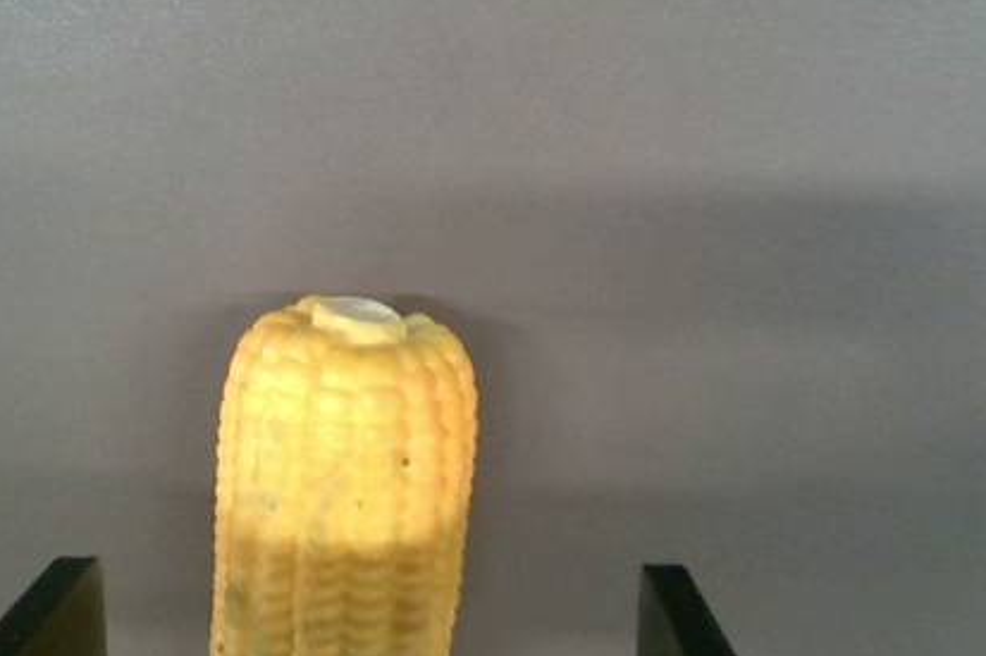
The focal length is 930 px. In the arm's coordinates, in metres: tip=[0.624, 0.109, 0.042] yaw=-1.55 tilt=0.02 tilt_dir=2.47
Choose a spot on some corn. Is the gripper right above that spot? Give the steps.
Corn: at (347, 437)
Spot straight below the gripper: (379, 587)
Offset right in the picture ≈ -0.004 m
Offset up in the picture ≈ 0.028 m
Picture right, in the arm's axes = (cos(yaw), sin(yaw)) = (cos(-1.55), sin(-1.55)) = (0.021, -1.000)
Picture up, in the arm's axes = (-sin(yaw), cos(yaw)) = (1.000, 0.021)
Move = offset right × picture right + offset up × picture up = -0.004 × (0.021, -1.000) + 0.028 × (1.000, 0.021) = (0.028, 0.005) m
New position = tip + move = (0.624, 0.109) + (0.028, 0.005) = (0.652, 0.114) m
Length of the move = √(0.028² + 0.005²) = 0.028 m
Lined up (within 0.02 m)? 0.028 ≥ 0.02, so no
